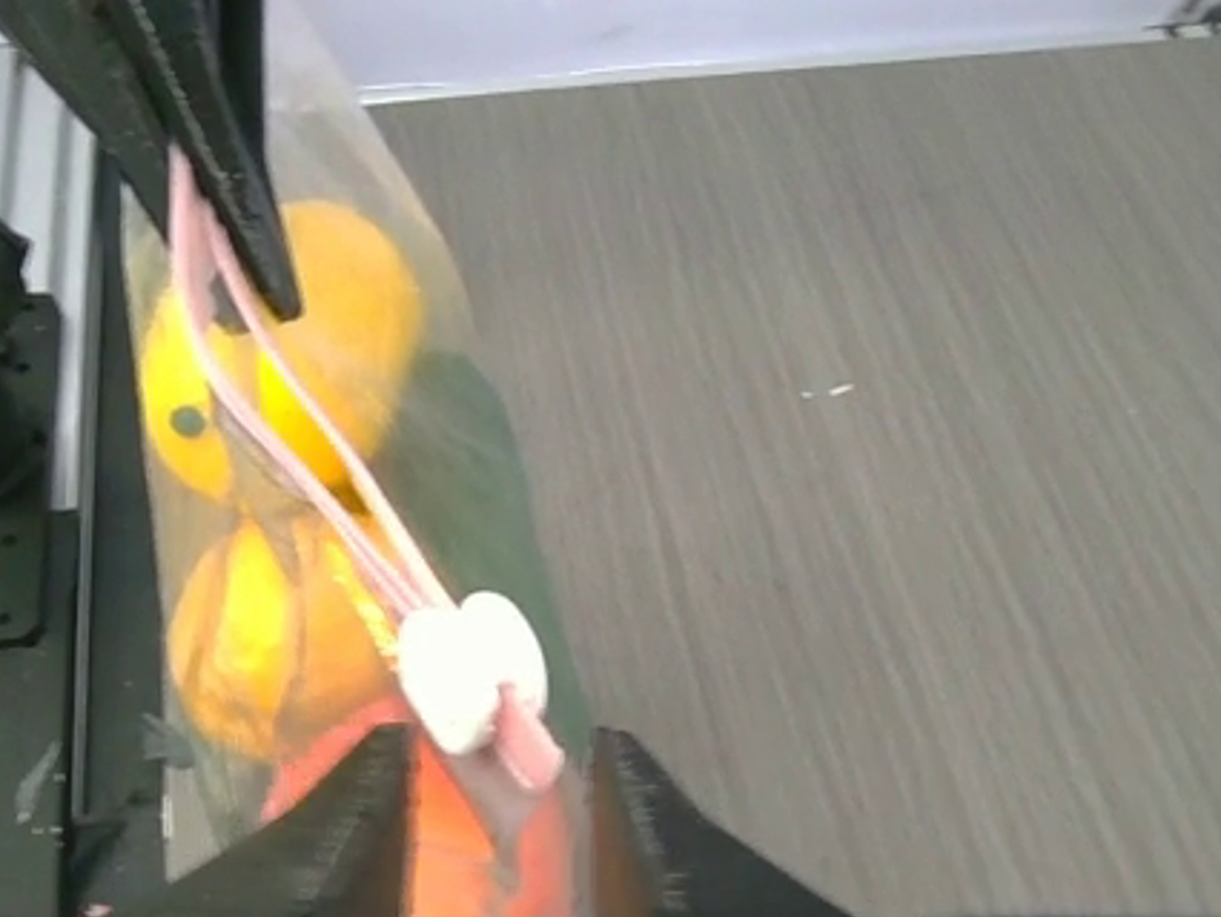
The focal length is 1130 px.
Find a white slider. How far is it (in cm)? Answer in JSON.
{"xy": [471, 649], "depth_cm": 11.4}
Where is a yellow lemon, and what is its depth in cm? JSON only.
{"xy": [273, 657], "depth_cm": 23.8}
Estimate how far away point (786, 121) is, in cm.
64.5
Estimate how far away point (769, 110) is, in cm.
65.0
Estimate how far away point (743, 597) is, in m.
0.50
